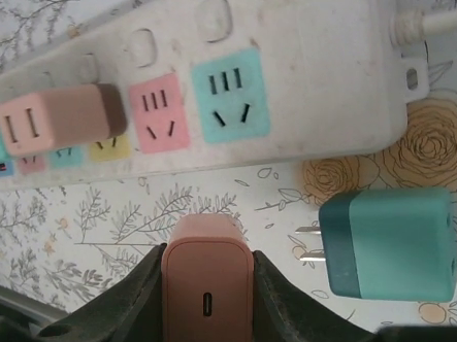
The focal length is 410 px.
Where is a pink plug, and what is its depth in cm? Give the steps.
Position in the image: (60, 117)
Edge pixels: (0, 130), (121, 105)
Size in the image = √((121 - 0)² + (130 - 105)²) = 124 px
Physical size ≈ 5.8 cm
Depth = focal length · physical size / size in the image = 410 · 5.8 / 124 = 19.2 cm
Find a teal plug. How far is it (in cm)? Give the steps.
Position in the image: (388, 239)
Edge pixels: (375, 190), (380, 299)
Size in the image = √((380 - 375)² + (299 - 190)²) = 109 px
Physical size ≈ 4.3 cm
Depth = focal length · physical size / size in the image = 410 · 4.3 / 109 = 16.2 cm
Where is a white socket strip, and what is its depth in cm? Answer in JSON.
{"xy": [314, 18], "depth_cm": 13.7}
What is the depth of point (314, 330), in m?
0.076
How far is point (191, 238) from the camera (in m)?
0.121
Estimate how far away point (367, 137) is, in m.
0.138
